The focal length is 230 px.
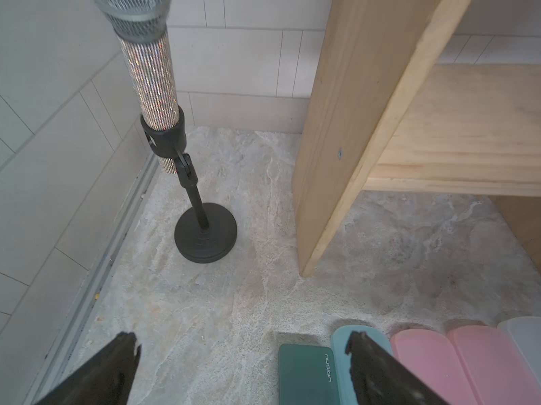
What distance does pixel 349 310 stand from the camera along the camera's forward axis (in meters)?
0.341

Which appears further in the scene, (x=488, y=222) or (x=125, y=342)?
(x=488, y=222)

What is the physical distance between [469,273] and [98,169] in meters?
0.623

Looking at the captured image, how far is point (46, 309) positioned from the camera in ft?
0.947

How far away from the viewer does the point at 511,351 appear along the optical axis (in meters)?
0.333

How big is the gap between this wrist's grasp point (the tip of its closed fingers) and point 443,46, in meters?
0.157

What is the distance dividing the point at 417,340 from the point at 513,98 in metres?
0.290

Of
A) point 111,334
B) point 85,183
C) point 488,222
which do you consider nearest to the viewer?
point 111,334

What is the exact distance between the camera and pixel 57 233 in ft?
0.976

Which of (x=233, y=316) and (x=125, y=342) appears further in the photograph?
(x=233, y=316)

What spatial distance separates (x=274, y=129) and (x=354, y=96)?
410mm

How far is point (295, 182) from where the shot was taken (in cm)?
44.1

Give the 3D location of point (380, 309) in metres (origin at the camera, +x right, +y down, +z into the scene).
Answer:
(0.157, 0.146, 0.346)

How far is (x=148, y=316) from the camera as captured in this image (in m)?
0.308

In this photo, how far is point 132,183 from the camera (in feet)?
1.466

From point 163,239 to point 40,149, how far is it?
0.203 metres

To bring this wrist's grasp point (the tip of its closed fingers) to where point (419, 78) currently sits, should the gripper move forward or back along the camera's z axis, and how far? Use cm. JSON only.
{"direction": "forward", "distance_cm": 4.1}

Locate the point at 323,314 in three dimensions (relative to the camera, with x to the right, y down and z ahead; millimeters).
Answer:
(74, 152, 334)

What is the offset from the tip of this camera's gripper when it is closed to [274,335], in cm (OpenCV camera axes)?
(1.5, 12.0, 21.9)

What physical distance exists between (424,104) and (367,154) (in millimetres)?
154

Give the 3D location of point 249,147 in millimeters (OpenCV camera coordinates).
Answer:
(-51, -117, 523)

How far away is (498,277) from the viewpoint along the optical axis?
0.391 metres

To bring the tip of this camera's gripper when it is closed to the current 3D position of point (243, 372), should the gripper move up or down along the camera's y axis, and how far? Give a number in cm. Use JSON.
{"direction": "down", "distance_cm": 15.2}

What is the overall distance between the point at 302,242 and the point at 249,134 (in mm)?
302

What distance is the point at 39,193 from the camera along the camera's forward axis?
0.268 m

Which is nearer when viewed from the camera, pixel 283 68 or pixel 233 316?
pixel 233 316

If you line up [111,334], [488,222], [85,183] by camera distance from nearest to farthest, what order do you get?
[111,334] < [85,183] < [488,222]
